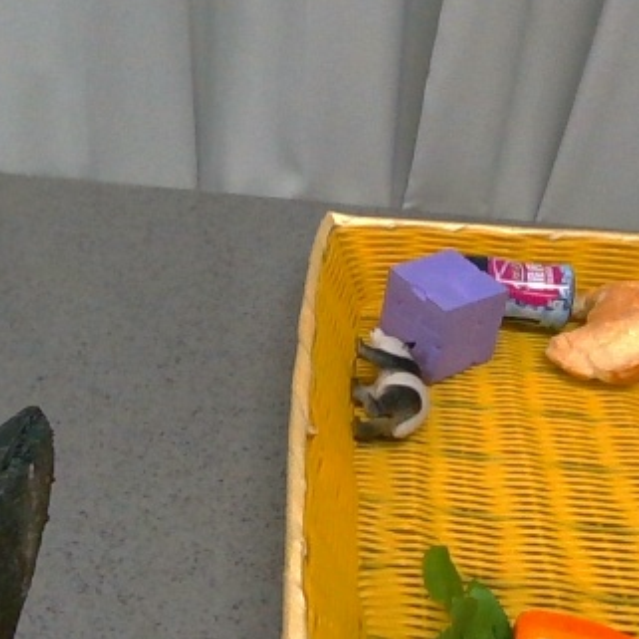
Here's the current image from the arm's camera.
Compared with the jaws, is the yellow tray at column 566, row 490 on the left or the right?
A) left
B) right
B
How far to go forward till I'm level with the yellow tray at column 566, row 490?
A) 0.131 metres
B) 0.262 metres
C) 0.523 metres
B
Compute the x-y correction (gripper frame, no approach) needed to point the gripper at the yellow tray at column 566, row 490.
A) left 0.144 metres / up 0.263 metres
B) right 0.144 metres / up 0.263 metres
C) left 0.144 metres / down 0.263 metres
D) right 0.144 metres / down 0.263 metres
D
